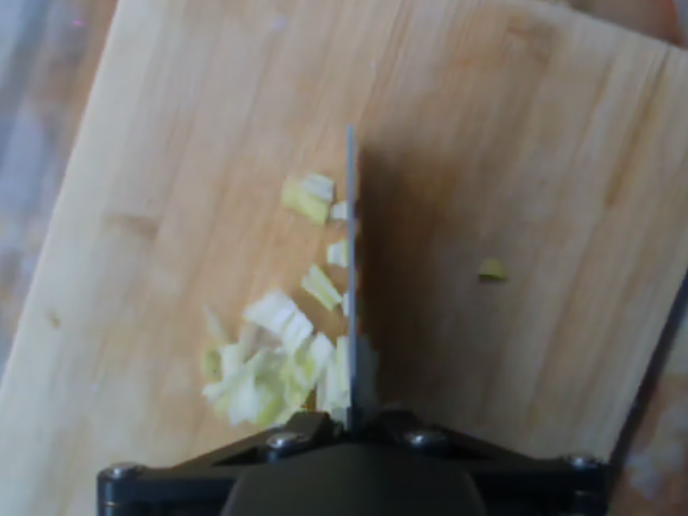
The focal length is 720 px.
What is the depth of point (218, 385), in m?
0.283
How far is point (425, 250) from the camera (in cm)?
27.7
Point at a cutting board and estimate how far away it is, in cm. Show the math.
Pixel: (550, 127)
Endpoints: (61, 194), (642, 374)
Apparent size = √((642 − 61)² + (374 − 194)²) = 608 px
Real size ≈ 23.6 cm
Depth = focal length × real size ÷ apparent size = 720 × 23.6 ÷ 608 = 27.9 cm
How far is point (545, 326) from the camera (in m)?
0.283
